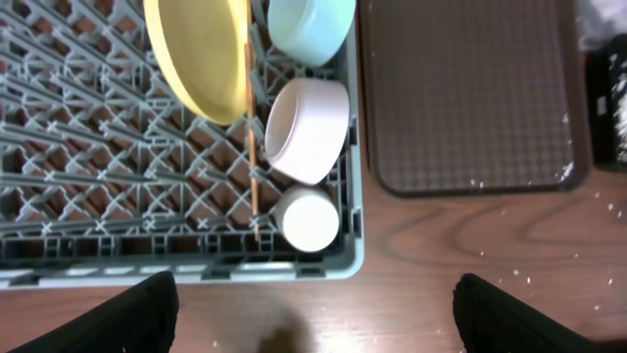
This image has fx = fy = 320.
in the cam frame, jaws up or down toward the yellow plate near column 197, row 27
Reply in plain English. To be aimed dead at the yellow plate, I should move in my camera view up.
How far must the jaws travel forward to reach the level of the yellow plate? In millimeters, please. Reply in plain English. Ignoring sideways offset, the yellow plate is ahead of the fingertips along the tool axis by 291 mm.
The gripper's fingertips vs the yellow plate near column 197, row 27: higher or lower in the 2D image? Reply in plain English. In the 2D image, the gripper's fingertips appear lower than the yellow plate near column 197, row 27.
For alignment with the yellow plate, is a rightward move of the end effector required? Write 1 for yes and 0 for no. 0
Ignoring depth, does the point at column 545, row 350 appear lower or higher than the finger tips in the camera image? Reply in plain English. The point at column 545, row 350 is lower in the camera image.
